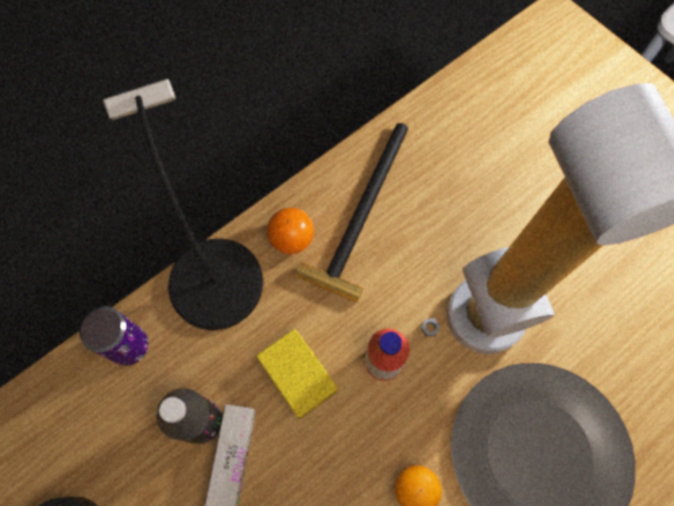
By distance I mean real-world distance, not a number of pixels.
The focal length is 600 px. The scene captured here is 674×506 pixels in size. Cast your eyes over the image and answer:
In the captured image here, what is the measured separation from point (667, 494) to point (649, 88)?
65.5 centimetres

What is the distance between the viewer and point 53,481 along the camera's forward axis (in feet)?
2.890

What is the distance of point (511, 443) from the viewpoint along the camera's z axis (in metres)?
0.900

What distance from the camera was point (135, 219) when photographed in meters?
1.689

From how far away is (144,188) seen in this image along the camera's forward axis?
1.723 metres

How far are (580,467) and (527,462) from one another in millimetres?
75

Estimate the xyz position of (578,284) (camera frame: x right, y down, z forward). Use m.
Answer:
(0.391, 0.050, 0.991)

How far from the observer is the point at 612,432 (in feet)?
2.948

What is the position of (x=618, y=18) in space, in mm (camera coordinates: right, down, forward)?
(888, -743, 1932)

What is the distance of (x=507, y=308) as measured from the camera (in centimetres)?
79.4

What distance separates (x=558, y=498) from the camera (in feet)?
2.869

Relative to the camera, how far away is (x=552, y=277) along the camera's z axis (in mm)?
670

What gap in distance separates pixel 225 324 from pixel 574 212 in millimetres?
580

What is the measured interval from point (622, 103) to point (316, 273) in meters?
0.573

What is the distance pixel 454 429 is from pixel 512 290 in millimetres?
266

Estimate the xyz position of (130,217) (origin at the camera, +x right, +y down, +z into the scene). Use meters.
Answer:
(-0.594, -0.100, 1.690)

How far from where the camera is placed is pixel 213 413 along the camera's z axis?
850mm
